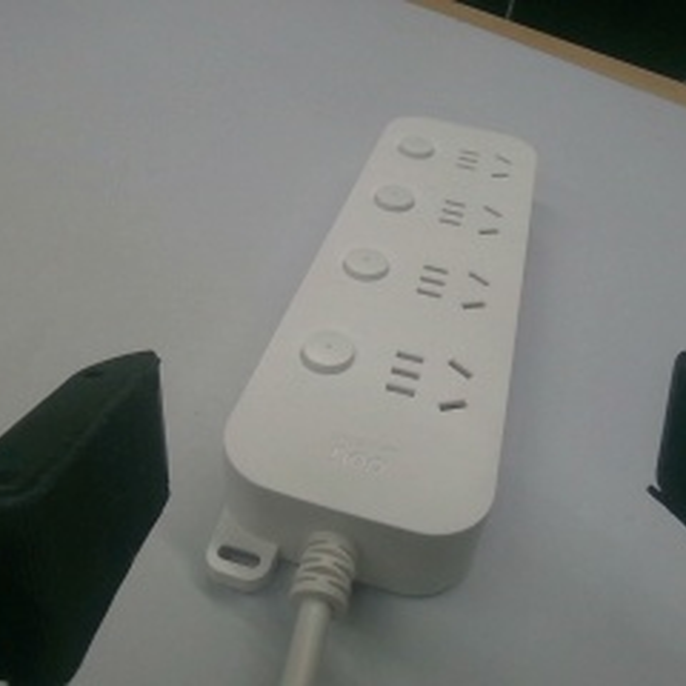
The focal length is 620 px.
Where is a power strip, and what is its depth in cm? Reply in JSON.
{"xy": [367, 421], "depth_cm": 15.6}
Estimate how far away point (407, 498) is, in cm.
14.2
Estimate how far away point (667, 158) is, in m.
0.35
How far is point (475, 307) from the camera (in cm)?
19.1
